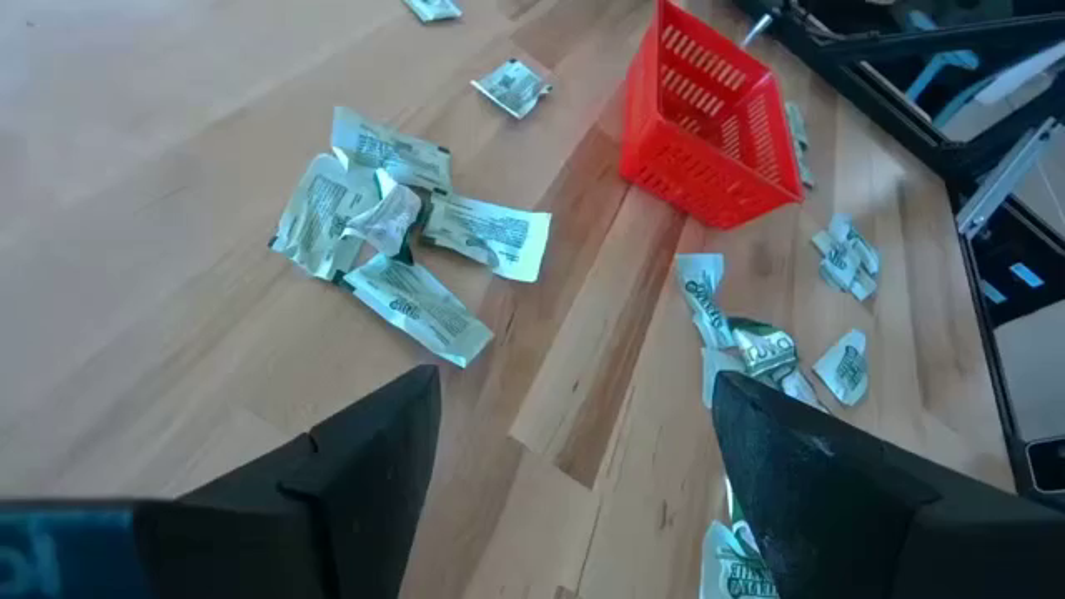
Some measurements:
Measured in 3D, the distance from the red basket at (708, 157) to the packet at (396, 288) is 19.9 cm.
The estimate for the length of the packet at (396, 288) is 6.1 cm.
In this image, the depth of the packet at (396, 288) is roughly 22.9 cm.
